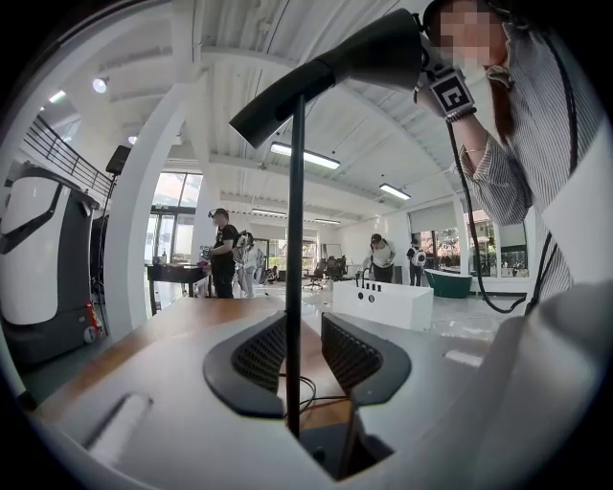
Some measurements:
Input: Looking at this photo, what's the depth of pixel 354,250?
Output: 582.9cm.
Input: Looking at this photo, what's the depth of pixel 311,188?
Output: 372.2cm.
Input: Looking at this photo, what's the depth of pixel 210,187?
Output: 309.5cm.
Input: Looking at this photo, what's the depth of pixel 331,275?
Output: 536.0cm.
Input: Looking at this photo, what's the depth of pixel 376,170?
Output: 280.4cm.
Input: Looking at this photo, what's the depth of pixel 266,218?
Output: 524.7cm.
